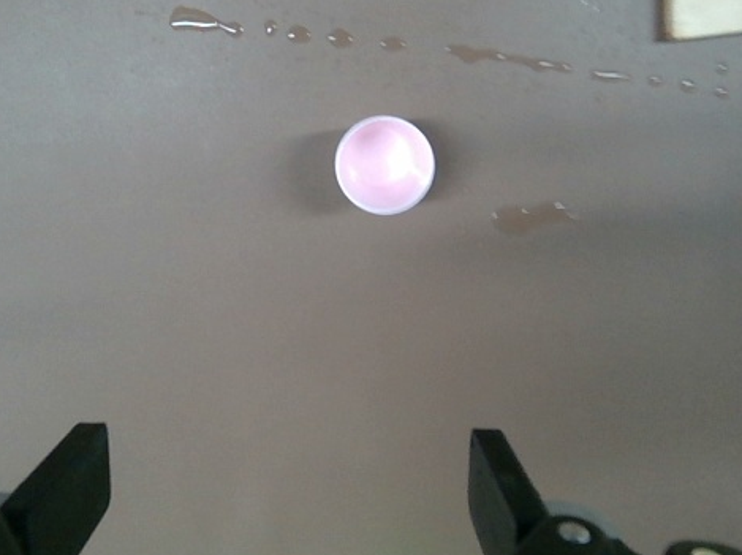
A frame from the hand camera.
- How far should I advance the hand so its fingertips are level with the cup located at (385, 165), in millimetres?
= 377
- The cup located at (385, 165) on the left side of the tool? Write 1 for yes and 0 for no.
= 0
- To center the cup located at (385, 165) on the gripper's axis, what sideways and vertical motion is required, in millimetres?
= 58 right; 87 up
